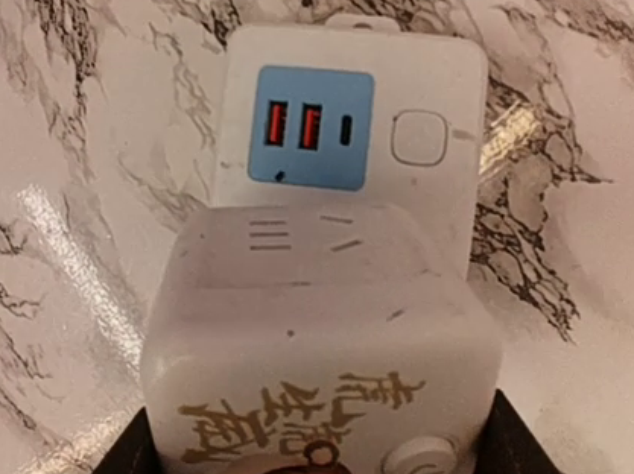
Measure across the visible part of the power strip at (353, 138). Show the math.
Actual span ≈ 7.5 cm
Edge pixels: (221, 124), (479, 152)
Span in the image = √((479 - 221)² + (152 - 124)²) = 260 px
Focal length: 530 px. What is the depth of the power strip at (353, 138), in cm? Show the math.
Depth = focal length · actual span / span in the image = 530 · 7.5 / 260 = 15.3 cm
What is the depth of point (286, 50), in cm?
15.1
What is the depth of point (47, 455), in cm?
19.3
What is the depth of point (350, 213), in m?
0.112
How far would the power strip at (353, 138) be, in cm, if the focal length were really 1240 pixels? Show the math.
Depth = focal length · actual span / span in the image = 1240 · 7.5 / 260 = 35.8 cm
